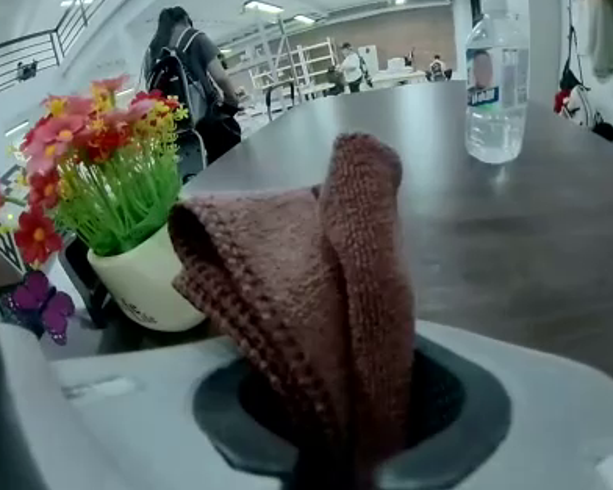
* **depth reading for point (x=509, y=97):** 6.4 in.
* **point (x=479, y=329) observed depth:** 4.5 in.
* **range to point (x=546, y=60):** 47.7 in.
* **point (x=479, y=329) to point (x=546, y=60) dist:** 130.9 in.
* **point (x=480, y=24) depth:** 5.4 in.
